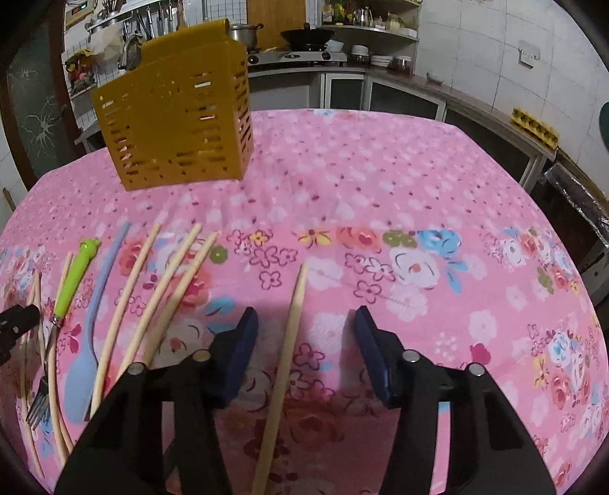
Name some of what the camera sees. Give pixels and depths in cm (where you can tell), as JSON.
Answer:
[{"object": "fork", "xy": [70, 281]}, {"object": "single chopstick", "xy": [287, 350], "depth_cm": 11.0}]

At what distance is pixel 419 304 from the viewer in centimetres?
12.8

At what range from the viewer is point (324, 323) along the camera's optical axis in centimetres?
12.2

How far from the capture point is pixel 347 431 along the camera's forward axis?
85mm

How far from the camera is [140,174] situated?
19.6cm

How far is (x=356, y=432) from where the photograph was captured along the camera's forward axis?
8.4 cm

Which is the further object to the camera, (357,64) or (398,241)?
(357,64)

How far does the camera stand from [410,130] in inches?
12.36

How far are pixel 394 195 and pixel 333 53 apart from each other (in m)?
1.30

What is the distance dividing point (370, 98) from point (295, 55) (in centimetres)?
51.2

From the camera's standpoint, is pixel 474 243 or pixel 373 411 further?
pixel 474 243

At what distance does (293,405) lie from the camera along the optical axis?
0.09m

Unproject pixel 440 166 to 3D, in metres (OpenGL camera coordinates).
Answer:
(0.169, 0.104, -0.244)

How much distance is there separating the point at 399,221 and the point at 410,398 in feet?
0.47

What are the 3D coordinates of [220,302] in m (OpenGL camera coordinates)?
(-0.050, -0.031, -0.129)

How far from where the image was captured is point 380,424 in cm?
8.6

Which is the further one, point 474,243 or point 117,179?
point 117,179

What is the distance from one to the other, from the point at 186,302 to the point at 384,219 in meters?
0.15
